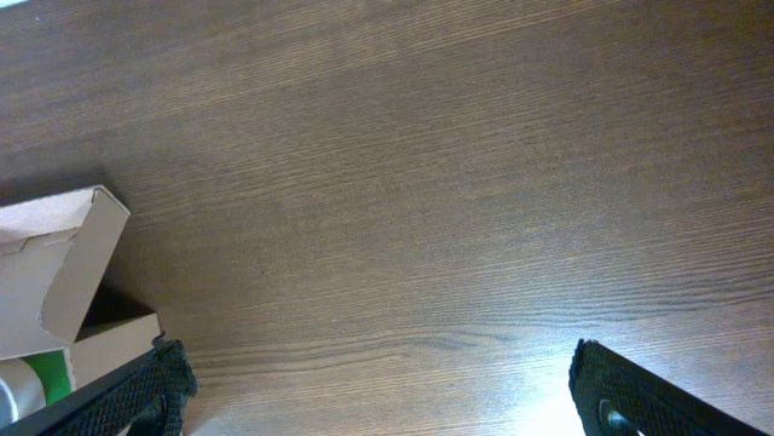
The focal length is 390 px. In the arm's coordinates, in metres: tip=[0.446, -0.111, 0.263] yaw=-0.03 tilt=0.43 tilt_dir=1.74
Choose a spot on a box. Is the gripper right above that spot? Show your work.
Box: pixel (61, 229)
Going straight down, the gripper lands at: (412, 253)
Gap right in the picture ≈ -0.352 m
Gap up in the picture ≈ 0.020 m
Picture right, in the arm's axes = (cos(yaw), sin(yaw)) = (cos(-0.03), sin(-0.03)) = (1.000, -0.030)
Picture up, in the arm's axes = (-sin(yaw), cos(yaw)) = (0.030, 1.000)
Move = gap right × picture right + gap up × picture up = -0.352 × (1.000, -0.030) + 0.020 × (0.030, 1.000) = (-0.351, 0.031) m
New position = tip + move = (0.446, -0.111) + (-0.351, 0.031) = (0.095, -0.080) m
Length of the move = √((-0.351)² + 0.031²) = 0.352 m
Lined up (within 0.02 m)? 0.352 ≥ 0.02, so no
